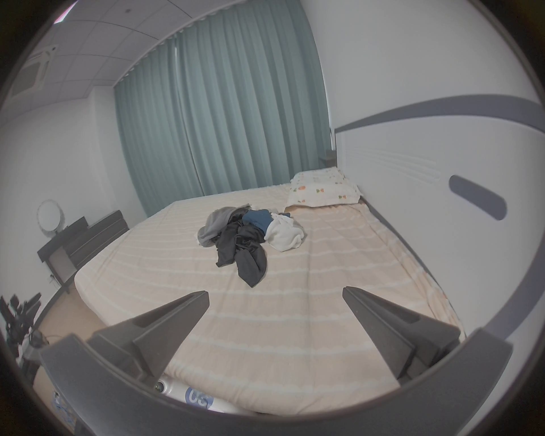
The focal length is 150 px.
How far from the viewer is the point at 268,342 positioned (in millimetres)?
263

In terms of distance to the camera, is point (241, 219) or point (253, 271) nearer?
point (253, 271)

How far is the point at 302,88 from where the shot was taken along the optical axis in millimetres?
1221

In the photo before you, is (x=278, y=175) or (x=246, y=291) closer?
(x=246, y=291)

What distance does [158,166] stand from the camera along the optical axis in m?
1.85

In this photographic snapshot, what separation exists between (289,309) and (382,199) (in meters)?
0.57

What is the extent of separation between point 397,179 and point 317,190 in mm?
439

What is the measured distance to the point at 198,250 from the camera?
634 millimetres

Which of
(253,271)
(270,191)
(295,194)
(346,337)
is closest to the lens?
(346,337)

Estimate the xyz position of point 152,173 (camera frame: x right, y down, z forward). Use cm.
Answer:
(-192.4, -72.9, 191.8)

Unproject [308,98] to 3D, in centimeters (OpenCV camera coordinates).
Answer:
(39.3, -127.8, 126.4)

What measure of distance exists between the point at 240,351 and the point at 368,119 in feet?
3.16

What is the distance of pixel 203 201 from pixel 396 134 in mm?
1549

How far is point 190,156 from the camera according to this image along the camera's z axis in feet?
5.63

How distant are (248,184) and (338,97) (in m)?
1.32

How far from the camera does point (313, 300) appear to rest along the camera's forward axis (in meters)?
0.34

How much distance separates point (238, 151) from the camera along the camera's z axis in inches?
63.61

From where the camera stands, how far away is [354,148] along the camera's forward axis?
30.32 inches

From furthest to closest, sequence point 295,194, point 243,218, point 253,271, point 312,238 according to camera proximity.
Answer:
point 295,194, point 243,218, point 312,238, point 253,271

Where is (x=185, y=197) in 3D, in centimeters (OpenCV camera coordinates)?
(-128.9, -31.9, 200.2)

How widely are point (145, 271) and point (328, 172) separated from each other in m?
1.37

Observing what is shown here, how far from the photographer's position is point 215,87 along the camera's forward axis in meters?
1.28
